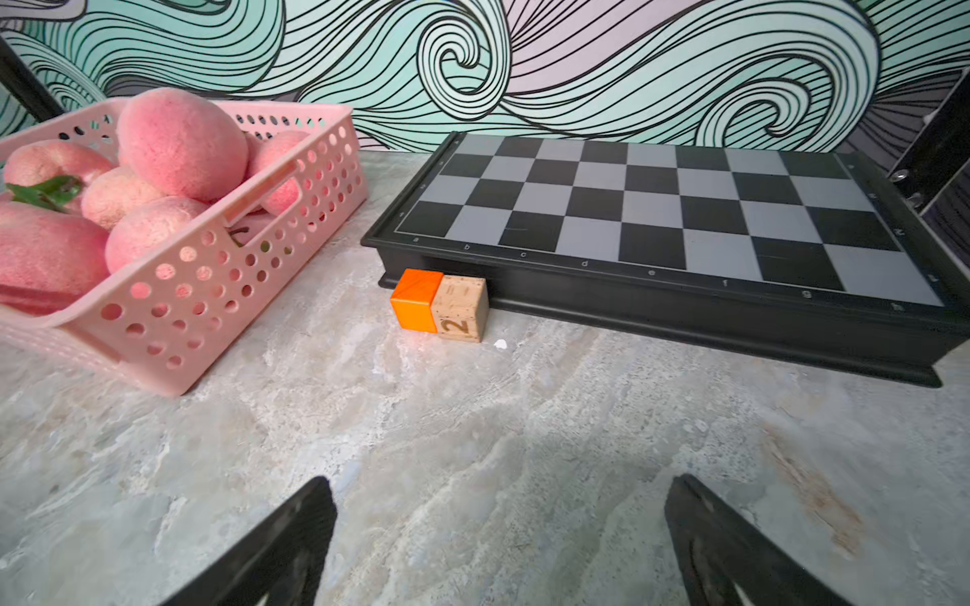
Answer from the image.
Find the left/right offset of the chessboard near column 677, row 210 relative to the tips of the gripper. Use cm. Reply in plain English.
The lateral shift required before the jaws line up with the chessboard is 12.7 cm right.
Find the left/right offset of the wooden block relative to the tips of the gripper. Use cm. Reply in plain English.
The lateral shift required before the jaws line up with the wooden block is 2.0 cm left.
Find the left/right offset of the orange cube relative to the tips of the gripper. Use cm. Reply in plain English.
The lateral shift required before the jaws line up with the orange cube is 4.9 cm left.
What's the remaining forward stroke to the wooden block (cm)? Reply in plain English.
In the pointing direction, the distance still to close between the jaws and the wooden block is 12.3 cm.
How far ahead of the fingertips is the chessboard, measured along the gripper's pointing direction (cm)? Reply in plain English.
In the pointing direction, the distance still to close between the jaws and the chessboard is 17.6 cm.
